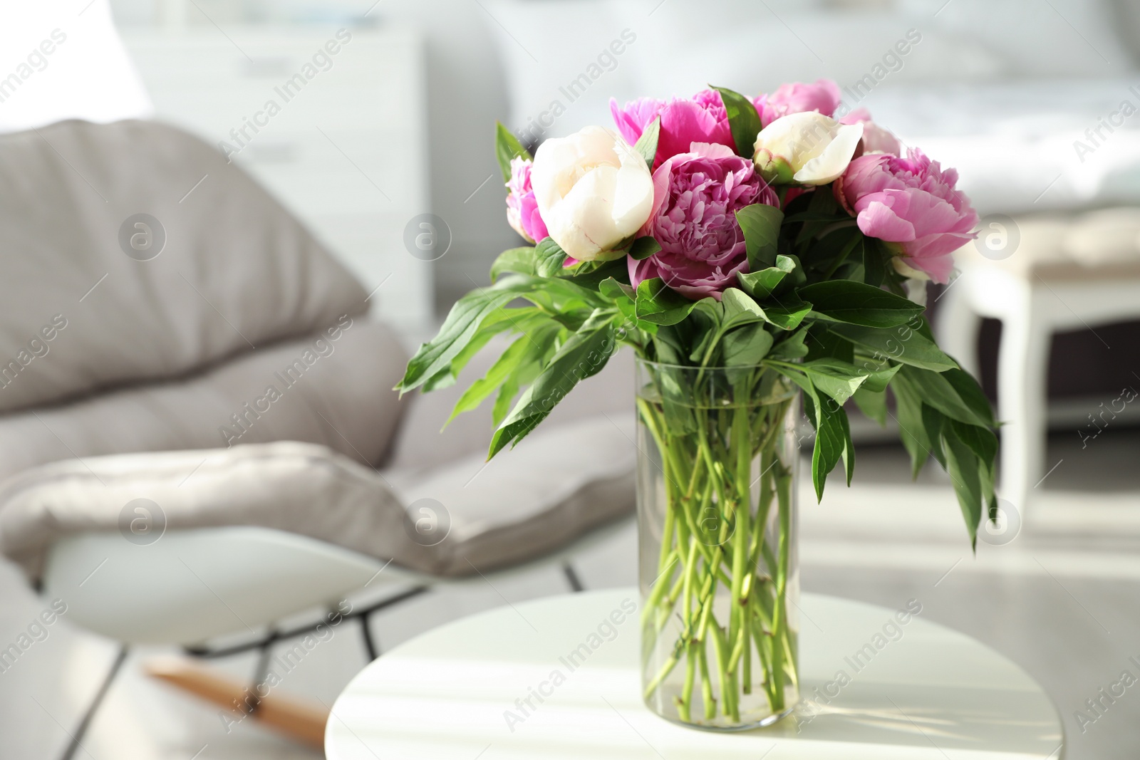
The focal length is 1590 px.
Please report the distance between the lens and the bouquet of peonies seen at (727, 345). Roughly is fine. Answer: 106 centimetres
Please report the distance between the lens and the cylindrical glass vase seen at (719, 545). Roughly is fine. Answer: 110 centimetres
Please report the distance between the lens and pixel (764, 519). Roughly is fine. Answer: 110 centimetres
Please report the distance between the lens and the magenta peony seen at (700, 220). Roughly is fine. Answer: 100 centimetres
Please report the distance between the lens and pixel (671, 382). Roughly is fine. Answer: 109 centimetres
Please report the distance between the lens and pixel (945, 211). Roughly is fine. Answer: 101 centimetres
